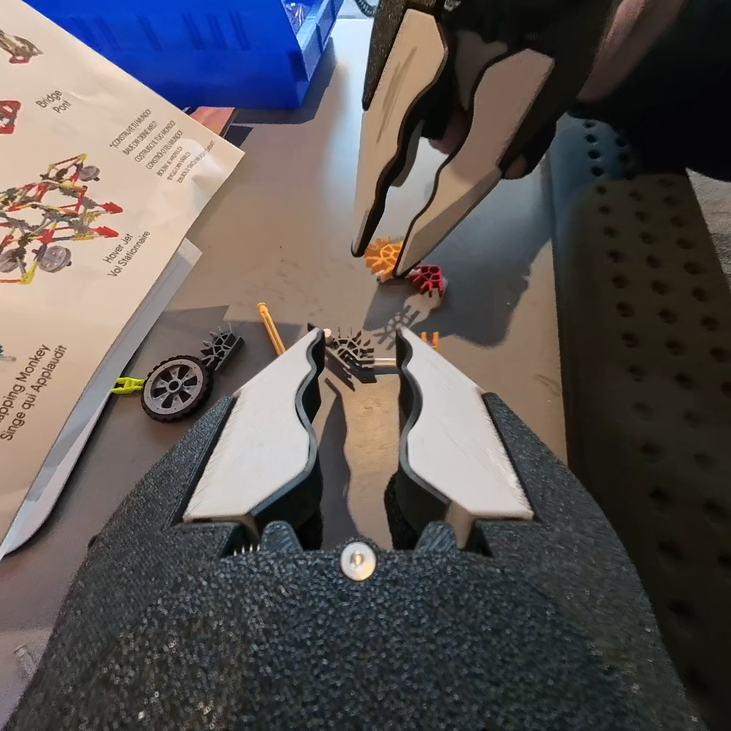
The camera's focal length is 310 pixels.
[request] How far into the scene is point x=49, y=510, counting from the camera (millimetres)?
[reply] 173mm, roughly.
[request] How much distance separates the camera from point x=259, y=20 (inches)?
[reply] It's roughly 10.8in from the lens.
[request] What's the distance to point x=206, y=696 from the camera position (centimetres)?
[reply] About 3.8cm.
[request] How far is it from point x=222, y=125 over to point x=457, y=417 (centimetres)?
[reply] Roughly 36.1cm.
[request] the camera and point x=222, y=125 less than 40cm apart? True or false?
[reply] True
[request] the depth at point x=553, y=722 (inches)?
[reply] I'd estimate 1.4in.
